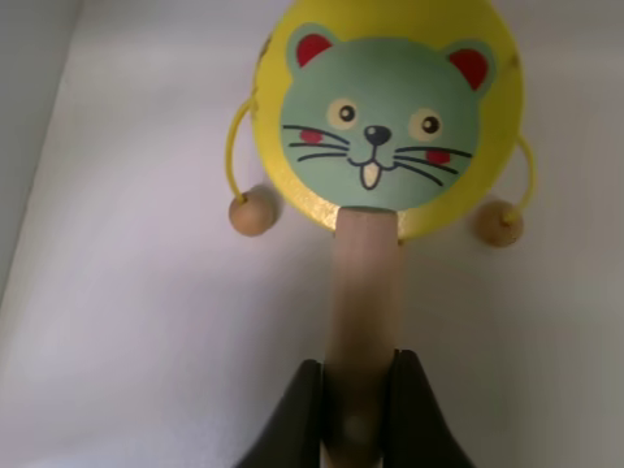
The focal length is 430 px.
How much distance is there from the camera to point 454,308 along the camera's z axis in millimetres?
133

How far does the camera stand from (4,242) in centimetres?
13.7

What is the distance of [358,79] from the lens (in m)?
0.08

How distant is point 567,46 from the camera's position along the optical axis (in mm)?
144

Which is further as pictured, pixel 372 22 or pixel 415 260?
pixel 415 260

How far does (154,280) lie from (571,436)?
0.14m

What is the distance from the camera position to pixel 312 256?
140 millimetres

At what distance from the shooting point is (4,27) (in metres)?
0.14

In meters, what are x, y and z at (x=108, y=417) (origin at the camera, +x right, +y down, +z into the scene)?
(-0.066, 0.060, 0.139)

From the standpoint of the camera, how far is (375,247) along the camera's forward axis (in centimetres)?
8.8

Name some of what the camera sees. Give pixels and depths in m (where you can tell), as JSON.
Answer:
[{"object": "wooden handle", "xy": [363, 281], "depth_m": 0.088}, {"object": "rattle drum", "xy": [380, 120]}, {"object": "shelf", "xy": [131, 339], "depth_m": 0.143}]

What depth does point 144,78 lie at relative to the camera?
0.16 metres

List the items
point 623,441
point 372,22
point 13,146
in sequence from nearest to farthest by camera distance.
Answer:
point 372,22 < point 623,441 < point 13,146

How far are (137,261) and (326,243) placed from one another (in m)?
0.07

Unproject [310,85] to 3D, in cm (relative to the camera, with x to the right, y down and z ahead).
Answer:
(0.0, -2.9, 8.4)

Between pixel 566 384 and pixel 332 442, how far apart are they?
0.08 meters

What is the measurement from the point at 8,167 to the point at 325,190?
114mm

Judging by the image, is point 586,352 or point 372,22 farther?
point 586,352
